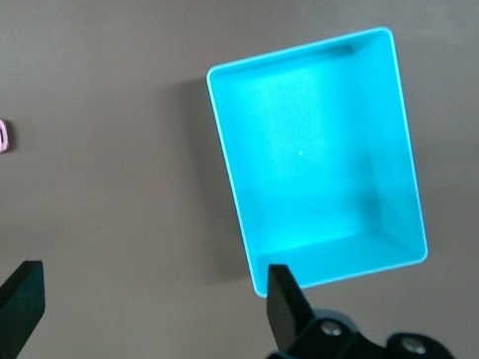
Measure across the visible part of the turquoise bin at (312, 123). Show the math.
Actual size ≈ 25.4 cm
Edge pixels: (230, 182), (410, 142)
Apparent size = √((410 − 230)² + (182 − 142)²) = 184 px
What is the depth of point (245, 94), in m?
0.583
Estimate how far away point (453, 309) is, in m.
0.626
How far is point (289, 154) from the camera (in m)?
0.595
